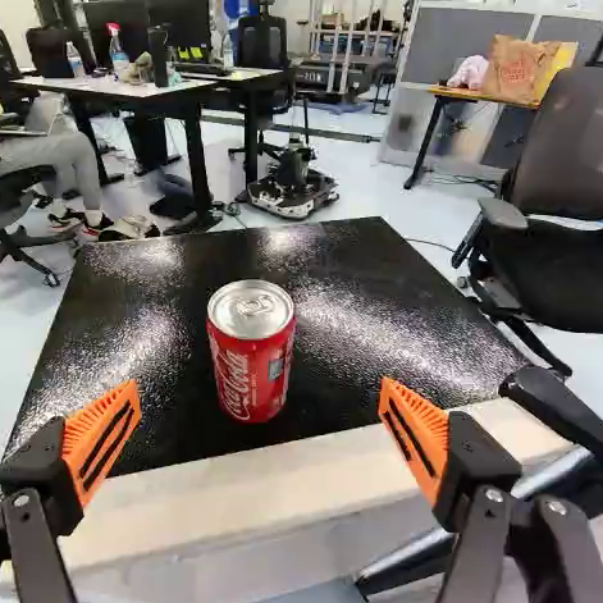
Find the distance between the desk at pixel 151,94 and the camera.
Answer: 55.0 inches
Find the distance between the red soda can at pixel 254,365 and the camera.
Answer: 7.5 inches
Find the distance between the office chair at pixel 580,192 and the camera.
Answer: 40.7 inches
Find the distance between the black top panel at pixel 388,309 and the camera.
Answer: 13.4 inches
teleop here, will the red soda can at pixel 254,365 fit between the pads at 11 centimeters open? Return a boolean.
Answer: True
